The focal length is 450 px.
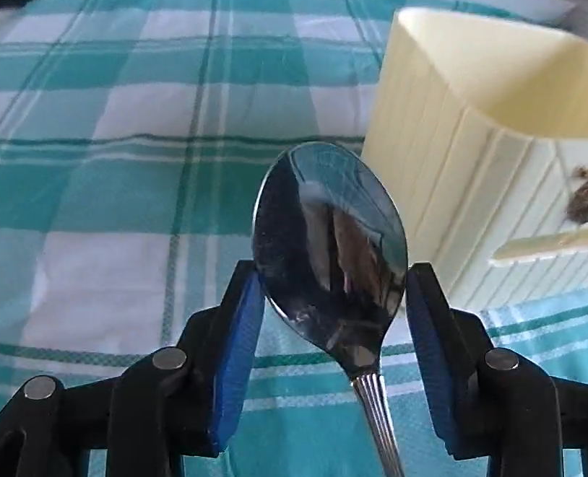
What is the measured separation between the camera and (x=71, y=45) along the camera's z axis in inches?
15.83

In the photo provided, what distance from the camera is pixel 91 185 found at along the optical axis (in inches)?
10.93

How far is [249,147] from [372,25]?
0.29 m

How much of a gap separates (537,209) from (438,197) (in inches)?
1.78

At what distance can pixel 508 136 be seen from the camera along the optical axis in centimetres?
14.4

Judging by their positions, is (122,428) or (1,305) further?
(1,305)

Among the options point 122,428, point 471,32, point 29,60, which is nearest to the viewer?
point 122,428

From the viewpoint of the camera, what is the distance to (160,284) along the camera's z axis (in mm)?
237

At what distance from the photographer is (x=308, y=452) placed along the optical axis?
0.19m

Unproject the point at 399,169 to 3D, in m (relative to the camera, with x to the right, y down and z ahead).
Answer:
(0.053, -0.034, 0.218)

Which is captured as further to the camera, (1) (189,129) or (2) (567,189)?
(1) (189,129)

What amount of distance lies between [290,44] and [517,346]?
0.36 m

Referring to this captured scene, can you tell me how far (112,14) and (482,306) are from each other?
49.7 centimetres

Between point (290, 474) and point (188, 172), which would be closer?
point (290, 474)

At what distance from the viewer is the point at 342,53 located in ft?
1.42

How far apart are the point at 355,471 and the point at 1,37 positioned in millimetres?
551

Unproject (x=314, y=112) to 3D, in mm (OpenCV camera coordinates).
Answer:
(16, -103, 356)

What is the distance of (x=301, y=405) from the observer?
0.20 m

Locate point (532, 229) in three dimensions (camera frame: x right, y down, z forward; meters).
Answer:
(0.109, -0.001, 0.186)

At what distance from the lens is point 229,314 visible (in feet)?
0.33

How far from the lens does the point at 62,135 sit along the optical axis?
30.8 centimetres

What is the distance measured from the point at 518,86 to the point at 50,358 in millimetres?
328

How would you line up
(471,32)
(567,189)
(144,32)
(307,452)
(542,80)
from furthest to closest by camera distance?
1. (144,32)
2. (542,80)
3. (471,32)
4. (307,452)
5. (567,189)
